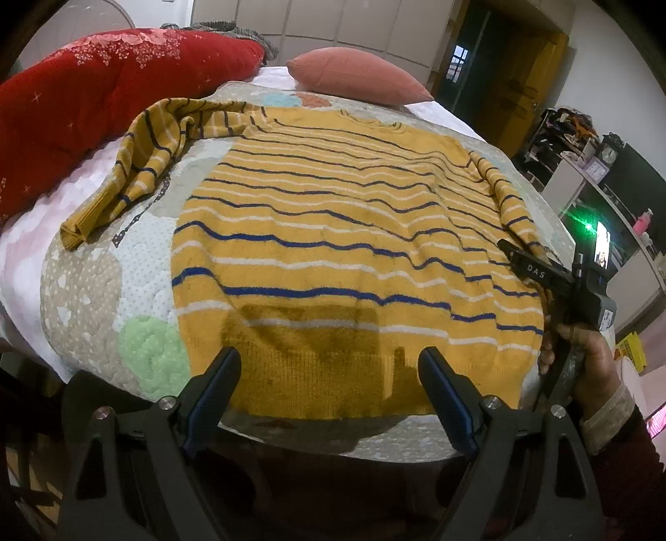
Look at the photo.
Pixel x=468, y=236 lies at roughly 234 mm from the camera.
The camera is separated from pixel x=412, y=240 by 206 mm.
In the comparison between pixel x=215, y=182 and pixel x=326, y=434, the closer to the camera is pixel x=326, y=434.
Straight-line distance, pixel x=468, y=236 to pixel x=215, y=182: 255 mm.
Measured point to point, pixel x=326, y=432 and pixel x=169, y=238 are 175 mm apart.
